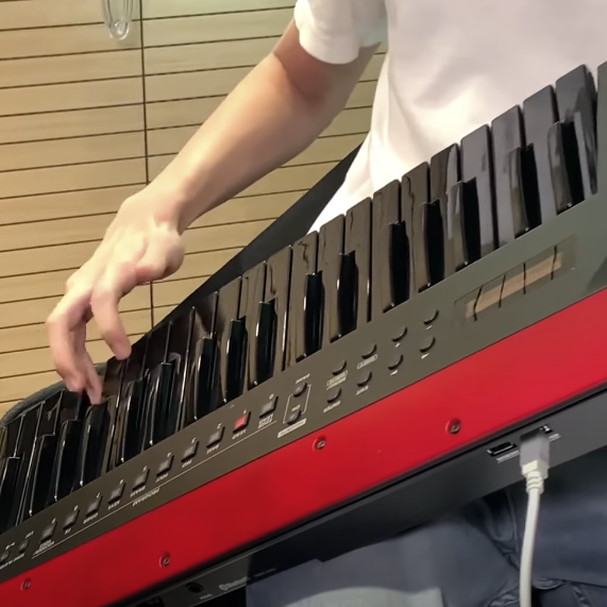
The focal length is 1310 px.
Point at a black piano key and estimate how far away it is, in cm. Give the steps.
Position in the image: (478, 195)
Edges: (476, 129), (481, 258)
Apparent span = √((481 − 476)² + (258 − 129)²) = 129 px
Real span ≈ 8.8 cm
Depth = focal length × real span / apparent span = 1310 × 8.8 / 129 = 89.4 cm
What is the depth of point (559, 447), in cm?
78.8
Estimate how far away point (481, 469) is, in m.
0.80
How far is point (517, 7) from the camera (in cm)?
103.2
